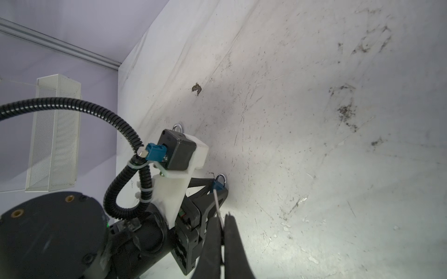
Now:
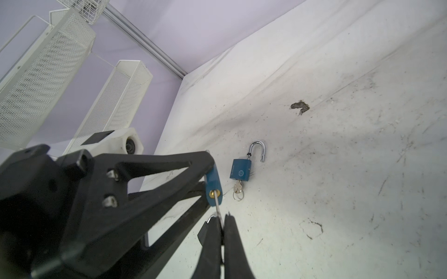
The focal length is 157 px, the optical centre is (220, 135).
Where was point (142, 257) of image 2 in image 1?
moved
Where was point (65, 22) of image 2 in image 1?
out of view
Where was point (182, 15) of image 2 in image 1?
[82, 9]
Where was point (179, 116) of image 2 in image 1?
[125, 112]
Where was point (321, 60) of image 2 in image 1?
[204, 43]
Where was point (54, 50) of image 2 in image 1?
out of view
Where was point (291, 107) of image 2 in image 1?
[192, 89]
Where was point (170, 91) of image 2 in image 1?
[110, 87]
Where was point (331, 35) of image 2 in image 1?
[207, 16]
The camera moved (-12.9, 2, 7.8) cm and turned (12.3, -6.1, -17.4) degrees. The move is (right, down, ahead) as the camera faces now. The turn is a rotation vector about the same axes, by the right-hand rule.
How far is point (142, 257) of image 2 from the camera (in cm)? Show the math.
In image 1: it moved, so can't triangulate
Depth ≈ 8.8 cm
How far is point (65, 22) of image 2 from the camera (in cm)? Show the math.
In image 1: out of view, so can't triangulate
Depth ≈ 36.7 cm
